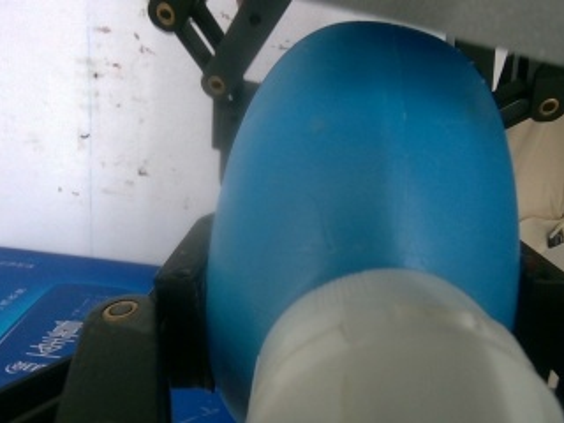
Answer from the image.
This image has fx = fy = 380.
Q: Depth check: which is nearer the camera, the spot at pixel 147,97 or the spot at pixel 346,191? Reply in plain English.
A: The spot at pixel 346,191 is closer.
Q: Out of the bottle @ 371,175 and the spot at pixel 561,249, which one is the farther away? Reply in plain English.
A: The spot at pixel 561,249 is further.
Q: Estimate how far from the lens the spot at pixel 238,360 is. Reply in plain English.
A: It's roughly 74 mm from the lens.
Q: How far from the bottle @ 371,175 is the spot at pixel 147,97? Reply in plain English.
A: About 261 mm apart.
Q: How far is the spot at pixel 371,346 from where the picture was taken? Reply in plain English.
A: About 50 mm.
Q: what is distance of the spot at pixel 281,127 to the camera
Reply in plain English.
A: Looks like 74 mm.
